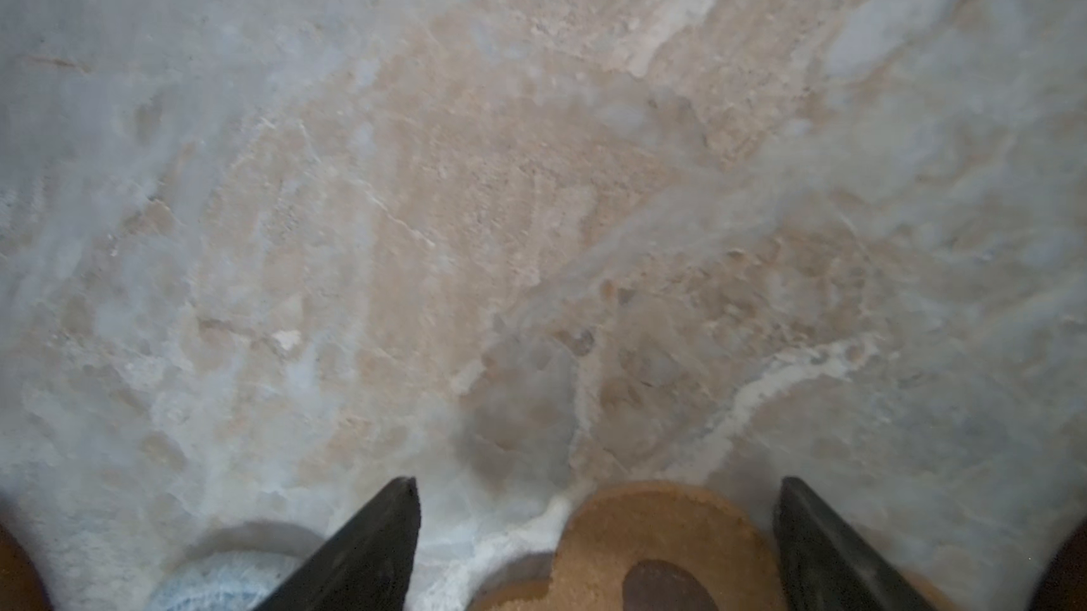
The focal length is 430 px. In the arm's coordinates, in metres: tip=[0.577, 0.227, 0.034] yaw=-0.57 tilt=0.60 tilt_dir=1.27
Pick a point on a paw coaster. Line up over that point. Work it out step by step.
Paw coaster: pixel (657, 535)
Where the gripper would land: (588, 484)
Gap right in the image ≈ 0.016 m
Gap up in the image ≈ -0.009 m
Image right, in the arm's axes = (cos(yaw), sin(yaw)) = (cos(-0.57), sin(-0.57)) = (0.842, -0.540)
Image up, in the arm's axes = (-sin(yaw), cos(yaw)) = (0.540, 0.842)
Move = gap right * image right + gap up * image up = 0.016 * (0.842, -0.540) + (-0.009) * (0.540, 0.842) = (0.009, -0.016) m
Goal = tip + move = (0.577, 0.227) + (0.009, -0.016) = (0.586, 0.211) m
Distance to move = sqrt(0.009^2 + (-0.016)^2) = 0.018 m
Lined up already (within 0.02 m)? 0.018 < 0.02, so yes
